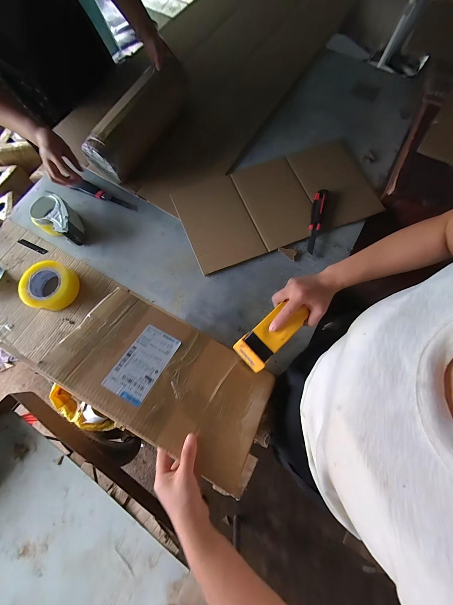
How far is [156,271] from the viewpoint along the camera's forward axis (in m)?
0.616

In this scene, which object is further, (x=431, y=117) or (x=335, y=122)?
(x=335, y=122)

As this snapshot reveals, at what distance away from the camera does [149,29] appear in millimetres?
610

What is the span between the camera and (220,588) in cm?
24.7

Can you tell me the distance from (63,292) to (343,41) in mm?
1730

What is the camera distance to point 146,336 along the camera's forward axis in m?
0.428

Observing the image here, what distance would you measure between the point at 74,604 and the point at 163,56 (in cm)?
162.2

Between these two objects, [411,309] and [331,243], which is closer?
[411,309]

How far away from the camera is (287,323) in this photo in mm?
399

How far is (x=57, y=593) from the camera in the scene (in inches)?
26.69

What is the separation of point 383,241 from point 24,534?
1303 millimetres

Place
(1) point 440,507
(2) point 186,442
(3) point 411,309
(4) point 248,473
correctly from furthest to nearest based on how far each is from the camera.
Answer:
(4) point 248,473 → (2) point 186,442 → (3) point 411,309 → (1) point 440,507

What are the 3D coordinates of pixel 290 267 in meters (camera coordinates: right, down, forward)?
(0.179, -0.099, 0.626)

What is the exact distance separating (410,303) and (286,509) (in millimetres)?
1309

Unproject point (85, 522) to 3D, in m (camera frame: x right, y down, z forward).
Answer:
(-0.465, 0.725, 0.736)

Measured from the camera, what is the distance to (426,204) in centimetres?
61.6

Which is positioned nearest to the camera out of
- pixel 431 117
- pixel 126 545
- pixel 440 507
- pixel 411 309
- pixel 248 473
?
pixel 440 507

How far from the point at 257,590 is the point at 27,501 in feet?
3.072

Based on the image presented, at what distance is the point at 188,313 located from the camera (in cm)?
58.8

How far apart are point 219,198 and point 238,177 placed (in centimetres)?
7.9

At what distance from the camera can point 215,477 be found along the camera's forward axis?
0.349m

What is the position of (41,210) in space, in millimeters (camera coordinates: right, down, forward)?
(-498, -247, 601)
